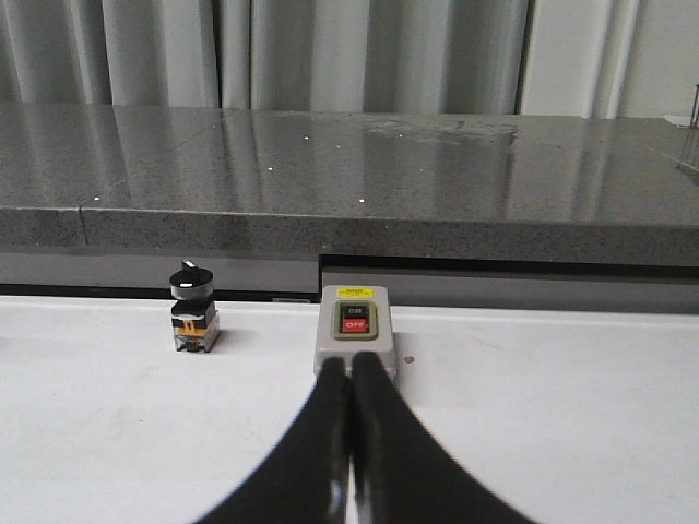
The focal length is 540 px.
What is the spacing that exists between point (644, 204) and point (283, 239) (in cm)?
36.2

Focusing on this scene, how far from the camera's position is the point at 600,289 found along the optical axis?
20.75 inches

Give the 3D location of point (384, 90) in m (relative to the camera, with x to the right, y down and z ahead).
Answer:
(0.081, -0.333, 1.127)

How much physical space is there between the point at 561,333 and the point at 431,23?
0.760 meters

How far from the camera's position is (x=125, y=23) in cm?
104.7

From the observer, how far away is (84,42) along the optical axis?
105.7 centimetres

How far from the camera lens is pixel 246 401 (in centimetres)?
40.3

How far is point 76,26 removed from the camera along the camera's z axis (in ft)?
3.435

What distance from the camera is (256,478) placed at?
0.070 meters

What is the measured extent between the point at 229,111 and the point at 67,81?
1.213ft

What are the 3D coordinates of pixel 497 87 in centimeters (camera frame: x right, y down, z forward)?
(30.2, -32.3, 108.1)

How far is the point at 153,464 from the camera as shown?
0.346m

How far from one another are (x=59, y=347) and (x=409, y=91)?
0.864 meters

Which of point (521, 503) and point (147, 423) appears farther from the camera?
point (147, 423)

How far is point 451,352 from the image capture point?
0.465 meters

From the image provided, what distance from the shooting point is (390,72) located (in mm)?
1118

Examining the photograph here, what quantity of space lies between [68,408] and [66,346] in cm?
8.8

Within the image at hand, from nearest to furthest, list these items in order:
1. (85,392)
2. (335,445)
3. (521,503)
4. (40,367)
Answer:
1. (335,445)
2. (521,503)
3. (85,392)
4. (40,367)

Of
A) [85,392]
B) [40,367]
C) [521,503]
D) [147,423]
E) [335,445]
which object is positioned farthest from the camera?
[40,367]

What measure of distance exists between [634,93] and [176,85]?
0.895 metres

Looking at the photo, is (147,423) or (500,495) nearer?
(500,495)

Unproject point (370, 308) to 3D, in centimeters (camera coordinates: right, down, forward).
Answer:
(2.0, 4.7, 42.8)

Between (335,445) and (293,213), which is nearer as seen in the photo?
(335,445)
